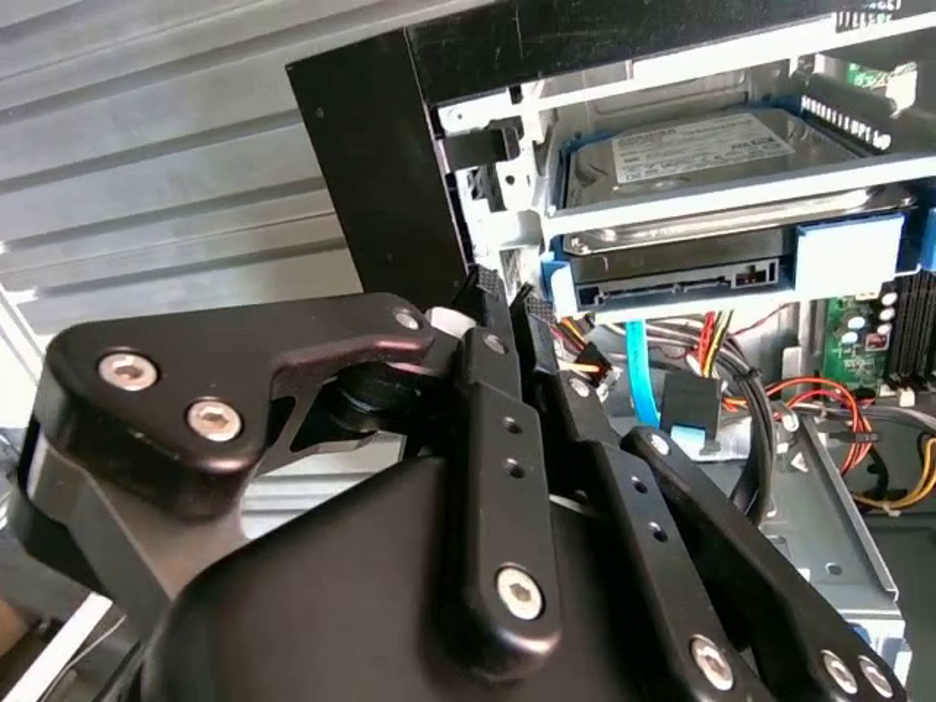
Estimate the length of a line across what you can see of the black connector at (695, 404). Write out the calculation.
Actual size ≈ 1.3 cm
Edges: (663, 400), (718, 408)
Size in pixels = √((718 − 663)² + (408 − 400)²) = 56 px
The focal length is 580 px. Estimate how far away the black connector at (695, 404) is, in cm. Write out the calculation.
Distance = focal length × actual size / size in pixels = 580 × 1.3 / 56 = 13.5 cm
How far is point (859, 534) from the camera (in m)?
0.267
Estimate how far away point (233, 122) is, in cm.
34.5
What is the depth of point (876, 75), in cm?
19.1
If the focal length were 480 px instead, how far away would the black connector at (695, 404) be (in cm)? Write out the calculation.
Distance = focal length × actual size / size in pixels = 480 × 1.3 / 56 = 11.1 cm
